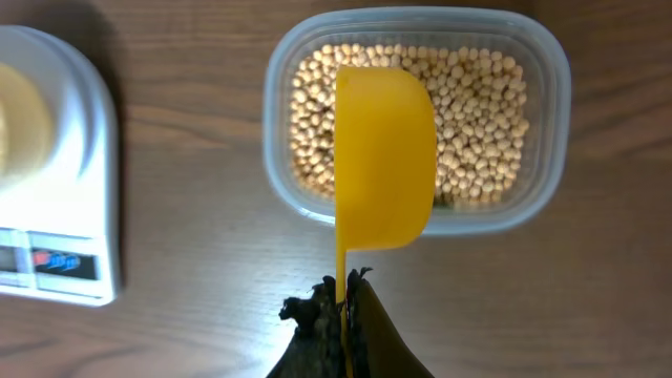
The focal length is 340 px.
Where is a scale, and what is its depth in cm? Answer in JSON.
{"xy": [59, 208], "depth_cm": 26.9}
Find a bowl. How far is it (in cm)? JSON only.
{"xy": [435, 26], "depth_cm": 18.5}
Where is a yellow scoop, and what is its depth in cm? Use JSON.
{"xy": [385, 134], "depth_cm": 9.8}
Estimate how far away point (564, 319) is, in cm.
25.0
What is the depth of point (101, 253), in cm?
27.3
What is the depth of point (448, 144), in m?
0.204
